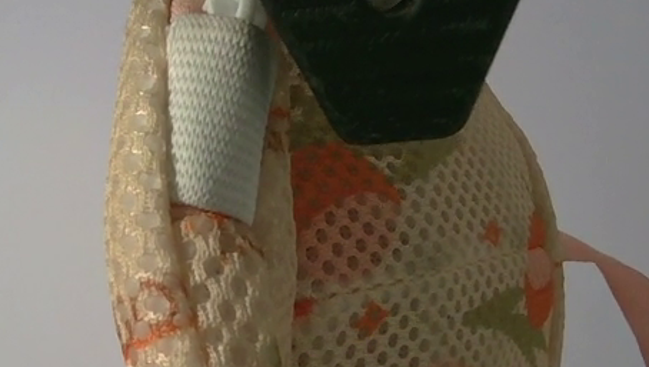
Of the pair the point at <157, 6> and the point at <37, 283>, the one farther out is the point at <37, 283>.
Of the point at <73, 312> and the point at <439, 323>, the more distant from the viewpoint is the point at <73, 312>.
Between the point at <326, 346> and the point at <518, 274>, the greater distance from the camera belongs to the point at <518, 274>.
